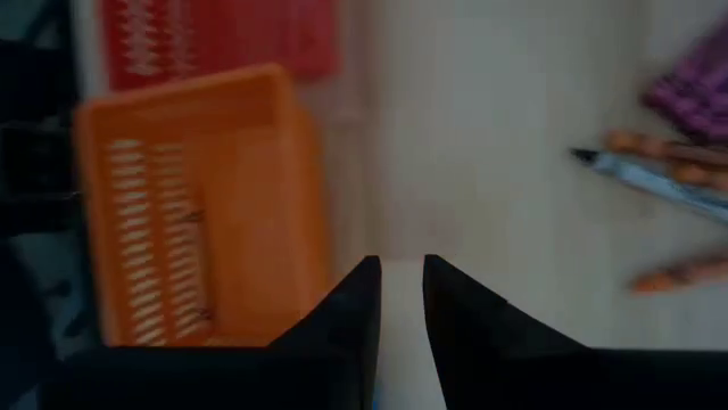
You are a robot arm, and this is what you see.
Suppose I mirror this picture across its vertical axis. Would the orange basket at <198, 147> then appear on the left or right?

right

Is the right half of the image free of the red basket at <175, 39>?

yes

Which image half, right or left, should the arm drop a lid in so it is on the other side from the part of the orange basket at <198, 147>?

right

